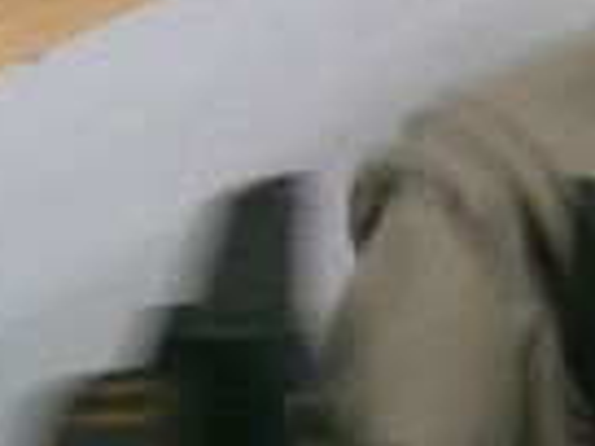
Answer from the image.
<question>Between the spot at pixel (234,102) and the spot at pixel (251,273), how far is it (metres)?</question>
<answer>0.202 m</answer>
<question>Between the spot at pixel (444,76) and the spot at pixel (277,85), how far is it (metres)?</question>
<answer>0.055 m</answer>
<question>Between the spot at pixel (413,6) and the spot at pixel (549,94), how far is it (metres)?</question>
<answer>0.194 m</answer>
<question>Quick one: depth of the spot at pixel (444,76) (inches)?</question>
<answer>12.1 in</answer>
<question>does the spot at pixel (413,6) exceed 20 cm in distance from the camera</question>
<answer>yes</answer>
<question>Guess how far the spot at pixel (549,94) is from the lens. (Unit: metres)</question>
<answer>0.144 m</answer>
